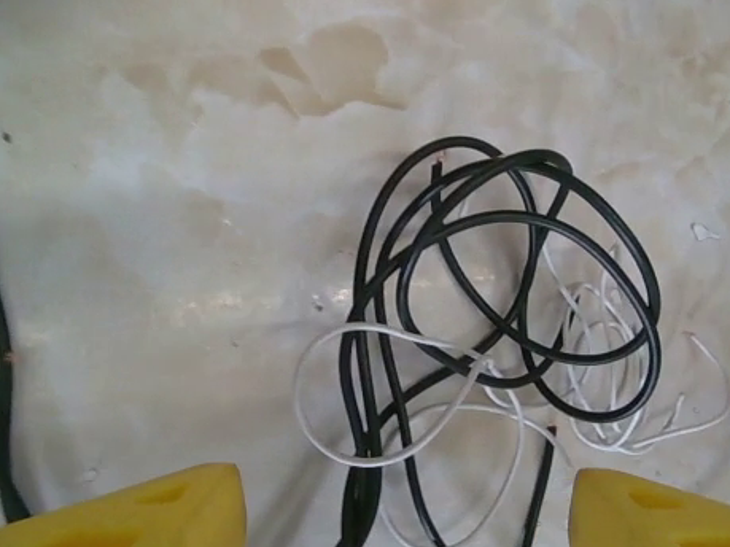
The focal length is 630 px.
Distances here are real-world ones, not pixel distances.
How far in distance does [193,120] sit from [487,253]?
0.322 ft

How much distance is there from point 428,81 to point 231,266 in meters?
0.085

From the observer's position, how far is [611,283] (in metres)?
0.221

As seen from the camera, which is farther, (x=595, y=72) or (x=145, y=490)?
(x=595, y=72)

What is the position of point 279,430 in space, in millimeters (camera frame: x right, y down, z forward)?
(-23, 43, 175)

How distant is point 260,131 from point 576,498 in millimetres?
128

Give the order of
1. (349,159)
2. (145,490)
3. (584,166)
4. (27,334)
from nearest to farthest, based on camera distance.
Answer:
(145,490) → (27,334) → (349,159) → (584,166)

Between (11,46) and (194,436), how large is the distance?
0.348 ft

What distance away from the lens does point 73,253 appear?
0.517ft

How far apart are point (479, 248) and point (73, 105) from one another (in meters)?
0.122

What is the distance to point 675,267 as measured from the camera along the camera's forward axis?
0.770 feet

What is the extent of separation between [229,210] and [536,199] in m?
0.103

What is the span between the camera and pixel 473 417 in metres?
0.198

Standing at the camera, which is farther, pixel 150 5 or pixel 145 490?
pixel 150 5

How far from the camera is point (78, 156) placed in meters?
0.159

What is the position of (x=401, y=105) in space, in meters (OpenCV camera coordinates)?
(0.012, -0.052, 0.194)

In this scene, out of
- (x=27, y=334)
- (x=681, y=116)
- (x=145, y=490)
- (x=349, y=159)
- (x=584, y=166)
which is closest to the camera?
(x=145, y=490)

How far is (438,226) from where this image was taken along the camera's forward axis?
162 millimetres

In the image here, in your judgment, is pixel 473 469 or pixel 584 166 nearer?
pixel 473 469

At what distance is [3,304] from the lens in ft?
0.498

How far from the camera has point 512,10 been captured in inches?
8.31

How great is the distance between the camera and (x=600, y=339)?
0.220 m

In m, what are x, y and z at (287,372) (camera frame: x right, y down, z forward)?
(-0.021, 0.028, 0.176)
